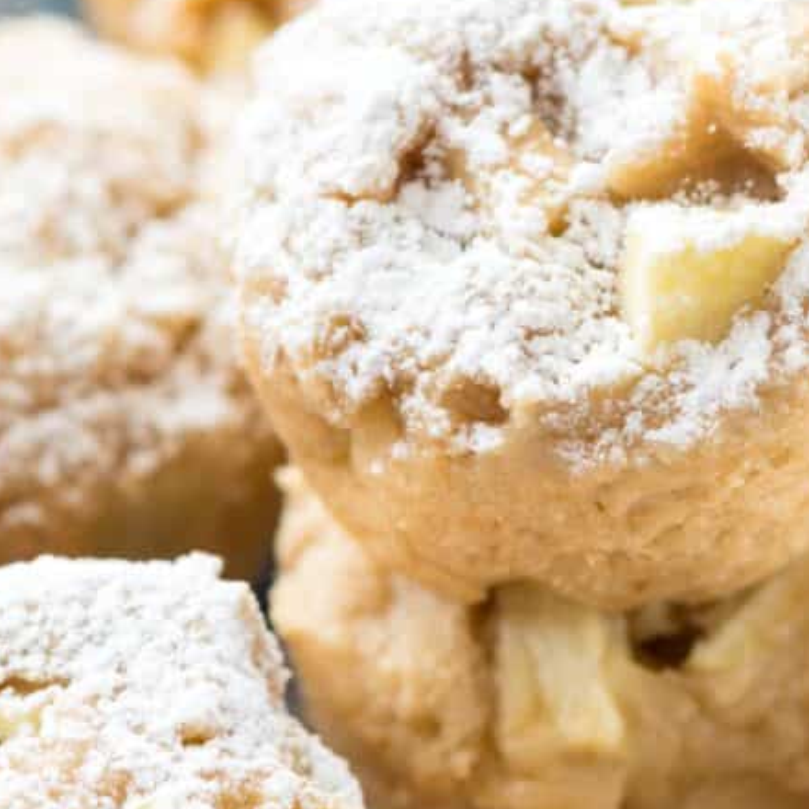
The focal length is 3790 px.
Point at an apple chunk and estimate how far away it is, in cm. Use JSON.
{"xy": [695, 269], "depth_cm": 25.0}
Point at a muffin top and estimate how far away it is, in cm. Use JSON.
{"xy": [589, 177], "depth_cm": 25.7}
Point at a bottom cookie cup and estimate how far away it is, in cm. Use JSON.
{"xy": [659, 706], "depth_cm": 27.3}
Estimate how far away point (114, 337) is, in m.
0.29
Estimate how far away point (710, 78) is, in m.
0.26
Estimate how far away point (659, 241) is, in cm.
25.0
